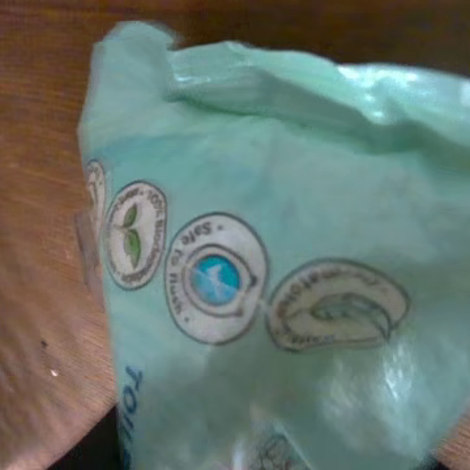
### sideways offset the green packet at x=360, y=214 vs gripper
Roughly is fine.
Right: 2 cm

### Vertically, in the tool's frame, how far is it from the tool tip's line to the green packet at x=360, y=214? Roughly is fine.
Up: 5 cm

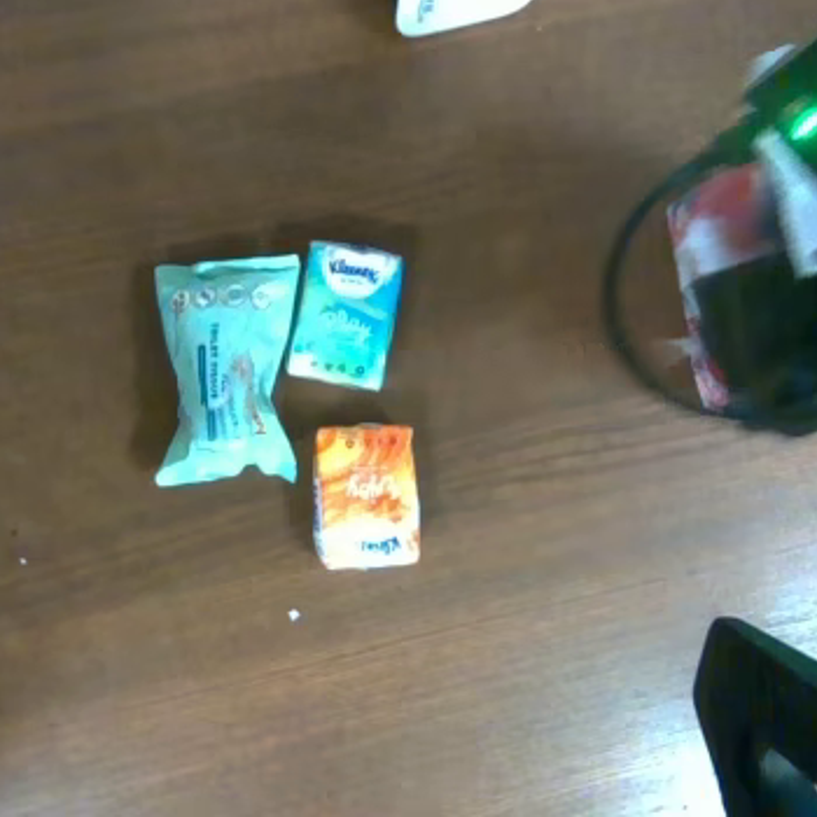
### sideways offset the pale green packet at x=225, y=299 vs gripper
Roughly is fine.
Left: 5 cm

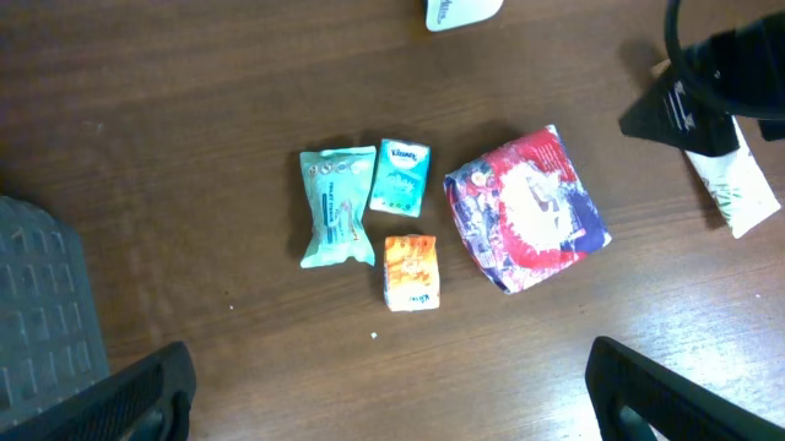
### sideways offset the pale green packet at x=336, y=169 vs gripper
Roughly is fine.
Left: 6 cm

